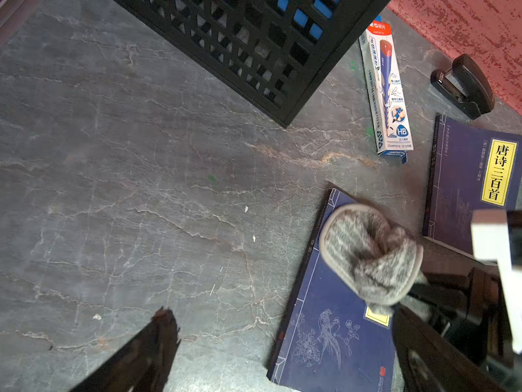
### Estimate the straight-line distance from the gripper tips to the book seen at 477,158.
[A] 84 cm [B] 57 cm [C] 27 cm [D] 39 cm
[D] 39 cm

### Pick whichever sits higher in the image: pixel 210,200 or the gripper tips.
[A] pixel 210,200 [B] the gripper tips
[A] pixel 210,200

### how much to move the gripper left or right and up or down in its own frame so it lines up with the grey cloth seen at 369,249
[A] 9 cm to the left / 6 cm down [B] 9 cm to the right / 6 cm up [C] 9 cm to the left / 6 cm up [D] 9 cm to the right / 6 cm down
[D] 9 cm to the right / 6 cm down

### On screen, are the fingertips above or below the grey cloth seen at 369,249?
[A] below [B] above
[A] below

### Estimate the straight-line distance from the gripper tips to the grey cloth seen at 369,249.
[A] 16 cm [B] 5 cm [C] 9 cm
[A] 16 cm

